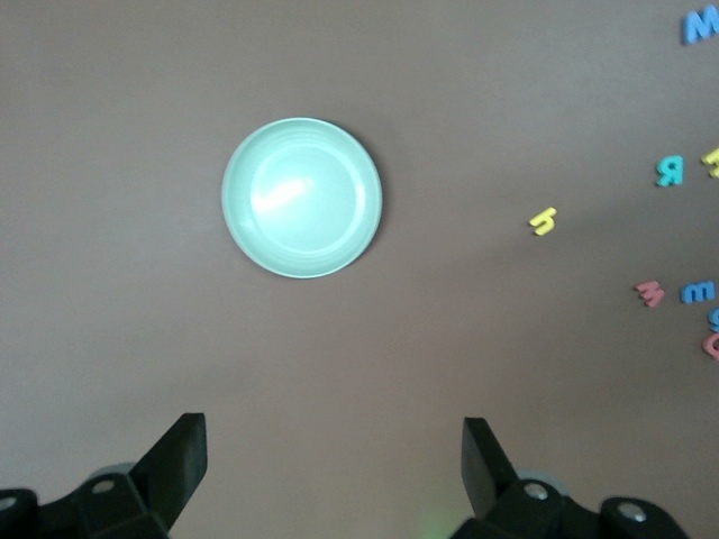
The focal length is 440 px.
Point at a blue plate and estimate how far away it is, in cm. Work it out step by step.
Position in the image: (300, 185)
Opposite edges: (302, 118), (302, 277)
Span in the image = 277 - 118 = 159 px
Real span ≈ 20.1 cm
Depth = focal length × real span / span in the image = 440 × 20.1 / 159 = 55.6 cm
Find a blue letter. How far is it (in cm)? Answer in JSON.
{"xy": [700, 27], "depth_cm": 51.1}
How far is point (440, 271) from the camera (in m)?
0.585
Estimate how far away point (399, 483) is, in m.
0.652
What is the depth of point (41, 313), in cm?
62.5
